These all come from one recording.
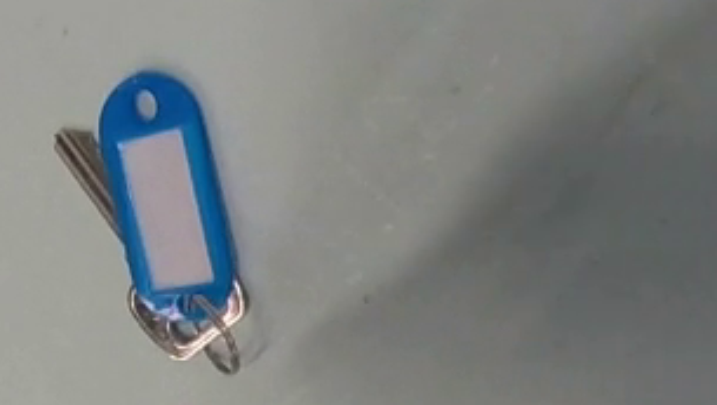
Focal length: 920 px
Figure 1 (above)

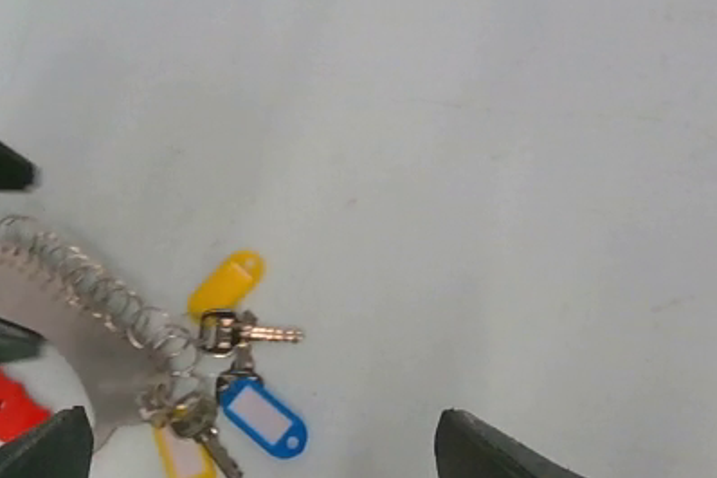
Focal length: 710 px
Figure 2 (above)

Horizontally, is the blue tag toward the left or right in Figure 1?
Left
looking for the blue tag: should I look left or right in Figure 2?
Left
